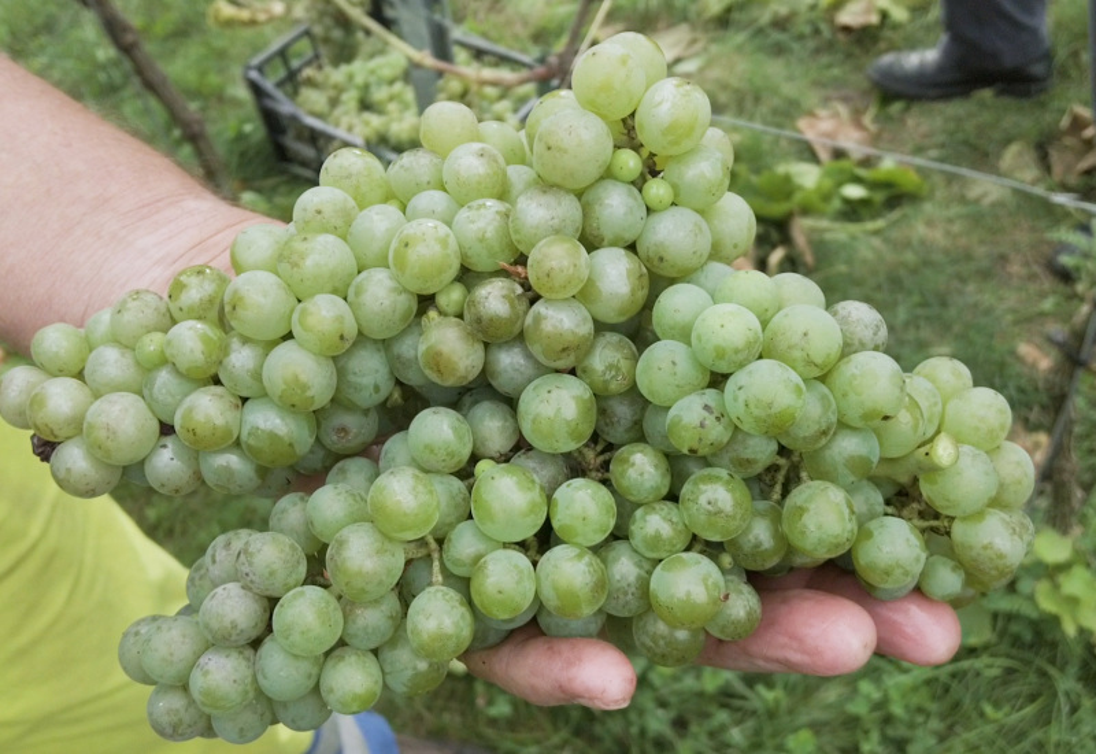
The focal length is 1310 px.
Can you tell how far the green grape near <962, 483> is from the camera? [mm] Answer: 262 millimeters
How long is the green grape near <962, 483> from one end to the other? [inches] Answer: 0.6 inches
